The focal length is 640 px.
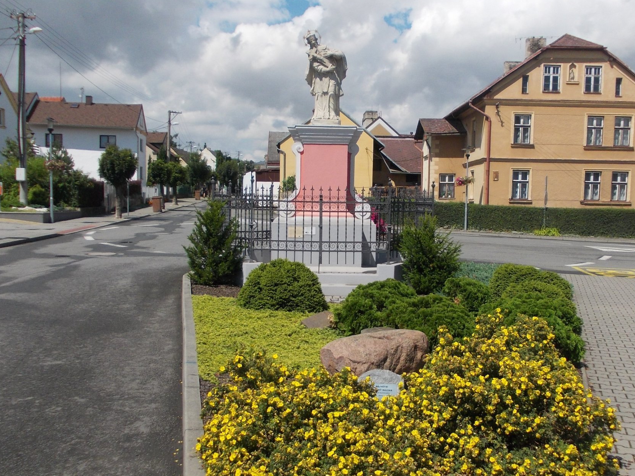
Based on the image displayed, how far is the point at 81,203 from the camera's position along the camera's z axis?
3830cm

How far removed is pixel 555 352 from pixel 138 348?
513cm

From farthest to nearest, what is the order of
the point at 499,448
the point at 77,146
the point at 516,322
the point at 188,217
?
the point at 77,146, the point at 188,217, the point at 516,322, the point at 499,448

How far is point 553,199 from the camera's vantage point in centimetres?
3625

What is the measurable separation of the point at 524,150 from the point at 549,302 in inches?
1192

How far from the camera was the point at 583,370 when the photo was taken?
7450 mm

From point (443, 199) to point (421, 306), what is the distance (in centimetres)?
3363

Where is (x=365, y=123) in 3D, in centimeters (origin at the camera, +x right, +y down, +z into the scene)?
(431, -1010, 5724)

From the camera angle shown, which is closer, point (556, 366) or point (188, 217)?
point (556, 366)

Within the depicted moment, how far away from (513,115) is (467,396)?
33774 millimetres

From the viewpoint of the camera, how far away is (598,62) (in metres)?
35.5

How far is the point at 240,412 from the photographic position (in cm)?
477

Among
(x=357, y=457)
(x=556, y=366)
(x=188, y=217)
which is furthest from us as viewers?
(x=188, y=217)

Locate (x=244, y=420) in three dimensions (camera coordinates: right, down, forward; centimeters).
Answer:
(-53, 132, 462)

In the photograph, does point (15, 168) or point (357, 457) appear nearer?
point (357, 457)

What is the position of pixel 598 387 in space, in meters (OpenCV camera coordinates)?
(3.08, 1.64, 6.85)

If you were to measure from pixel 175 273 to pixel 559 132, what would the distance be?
28.0 metres

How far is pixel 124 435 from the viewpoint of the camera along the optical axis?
18.2ft

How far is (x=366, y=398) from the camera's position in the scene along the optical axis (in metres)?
4.87

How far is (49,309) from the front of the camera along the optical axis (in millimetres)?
10476

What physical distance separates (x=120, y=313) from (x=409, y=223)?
5.37m

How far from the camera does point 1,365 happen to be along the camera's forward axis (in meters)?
7.38

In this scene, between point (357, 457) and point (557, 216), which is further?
point (557, 216)
